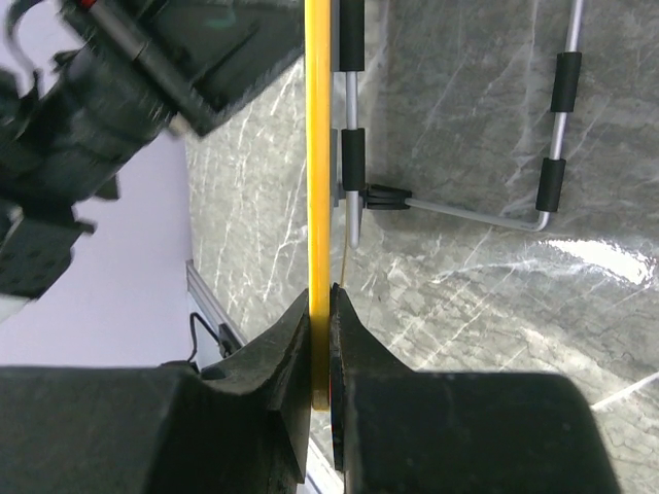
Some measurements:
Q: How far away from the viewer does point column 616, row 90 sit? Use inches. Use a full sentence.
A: Seen from the camera, point column 616, row 90 lies at a depth of 7.0 in.
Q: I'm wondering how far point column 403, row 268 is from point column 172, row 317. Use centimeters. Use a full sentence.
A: distance from point column 172, row 317 to point column 403, row 268 is roughly 71.6 cm
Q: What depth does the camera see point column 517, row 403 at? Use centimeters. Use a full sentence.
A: Point column 517, row 403 lies at roughly 3.2 cm from the camera.
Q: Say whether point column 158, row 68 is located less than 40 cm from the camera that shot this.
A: Yes.
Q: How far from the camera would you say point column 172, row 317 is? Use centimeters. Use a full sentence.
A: Point column 172, row 317 appears at a camera distance of 88.1 cm.
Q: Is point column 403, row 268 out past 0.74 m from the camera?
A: No.
